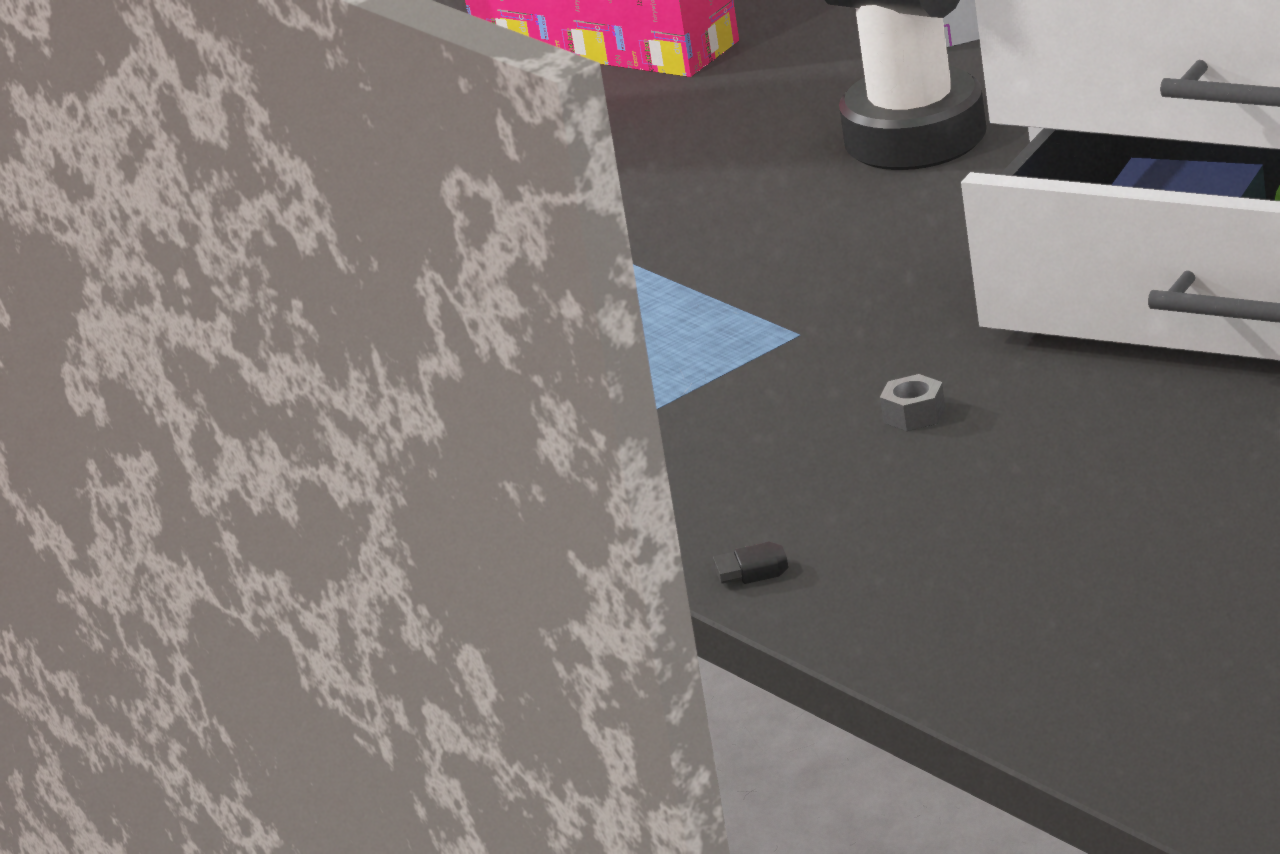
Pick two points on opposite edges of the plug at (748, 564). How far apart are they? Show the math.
Physical size ≈ 3.8 cm
Opposite edges: (716, 571), (786, 556)
Size in the image = √((786 - 716)² + (571 - 556)²) = 72 px
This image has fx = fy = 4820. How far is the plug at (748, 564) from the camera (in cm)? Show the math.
Depth = focal length · physical size / size in the image = 4820 · 3.8 / 72 = 254.4 cm
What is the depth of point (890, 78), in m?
3.024
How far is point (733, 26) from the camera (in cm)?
324.1
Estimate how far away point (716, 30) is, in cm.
322.4
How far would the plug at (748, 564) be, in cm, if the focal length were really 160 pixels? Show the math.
Depth = focal length · physical size / size in the image = 160 · 3.8 / 72 = 8.4 cm
